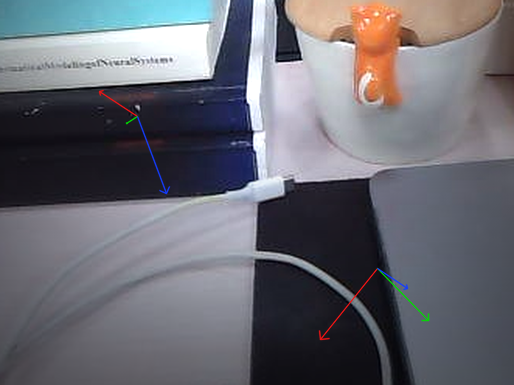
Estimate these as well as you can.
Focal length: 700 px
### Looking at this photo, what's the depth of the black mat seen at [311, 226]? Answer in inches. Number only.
13

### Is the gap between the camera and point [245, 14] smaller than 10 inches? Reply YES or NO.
NO

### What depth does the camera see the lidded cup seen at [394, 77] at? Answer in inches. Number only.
12

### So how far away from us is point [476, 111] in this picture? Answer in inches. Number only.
15

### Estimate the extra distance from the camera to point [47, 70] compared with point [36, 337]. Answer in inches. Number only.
2

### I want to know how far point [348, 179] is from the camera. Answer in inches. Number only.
14

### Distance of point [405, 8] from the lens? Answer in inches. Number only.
13

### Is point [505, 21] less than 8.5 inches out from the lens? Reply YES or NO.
NO

